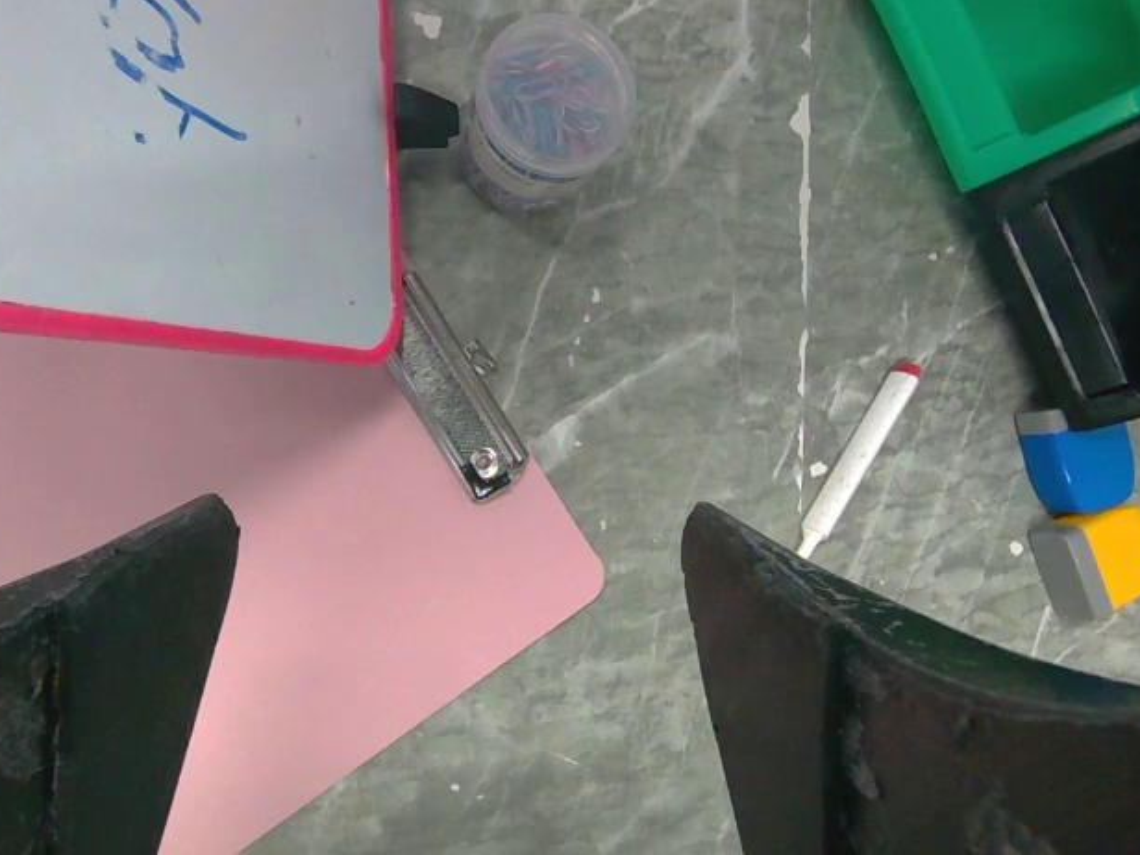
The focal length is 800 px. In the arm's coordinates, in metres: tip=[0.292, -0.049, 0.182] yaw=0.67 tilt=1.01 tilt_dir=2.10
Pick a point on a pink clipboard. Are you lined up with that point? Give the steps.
Pink clipboard: pixel (24, 443)
Going straight down, the gripper lands at: (376, 506)
Error right in the picture ≈ -0.131 m
Error up in the picture ≈ 0.021 m
Picture right, in the arm's axes = (cos(yaw), sin(yaw)) = (cos(0.67), sin(0.67)) = (0.784, 0.621)
Picture up, in the arm's axes = (-sin(yaw), cos(yaw)) = (-0.621, 0.784)
Move = error right · picture right + error up · picture up = -0.131 · (0.784, 0.621) + 0.021 · (-0.621, 0.784) = (-0.116, -0.065) m
Target = tip + move = (0.292, -0.049) + (-0.116, -0.065) = (0.176, -0.114) m
Length of the move = √((-0.116)² + (-0.065)²) = 0.133 m
Lined up (within 0.02 m)? 0.133 ≥ 0.02, so no
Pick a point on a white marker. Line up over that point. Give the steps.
White marker: pixel (902, 382)
Going straight down, the gripper lands at: (376, 506)
Error right in the picture ≈ 0.236 m
Error up in the picture ≈ 0.059 m
Picture right, in the arm's axes = (cos(yaw), sin(yaw)) = (cos(0.67), sin(0.67)) = (0.784, 0.621)
Picture up, in the arm's axes = (-sin(yaw), cos(yaw)) = (-0.621, 0.784)
Move = error right · picture right + error up · picture up = 0.236 · (0.784, 0.621) + 0.059 · (-0.621, 0.784) = (0.148, 0.193) m
Target = tip + move = (0.292, -0.049) + (0.148, 0.193) = (0.440, 0.144) m
Length of the move = √(0.148² + 0.193²) = 0.243 m
Lined up before the move (within 0.02 m)? 0.243 ≥ 0.02, so no
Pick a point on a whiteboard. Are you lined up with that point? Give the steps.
Whiteboard: pixel (73, 141)
Going straight down, the gripper lands at: (376, 506)
Error right in the picture ≈ -0.083 m
Error up in the picture ≈ 0.082 m
Picture right, in the arm's axes = (cos(yaw), sin(yaw)) = (cos(0.67), sin(0.67)) = (0.784, 0.621)
Picture up, in the arm's axes = (-sin(yaw), cos(yaw)) = (-0.621, 0.784)
Move = error right · picture right + error up · picture up = -0.083 · (0.784, 0.621) + 0.082 · (-0.621, 0.784) = (-0.116, 0.013) m
Target = tip + move = (0.292, -0.049) + (-0.116, 0.013) = (0.176, -0.036) m
Length of the move = √((-0.116)² + 0.013²) = 0.117 m
Lined up (within 0.02 m)? 0.117 ≥ 0.02, so no
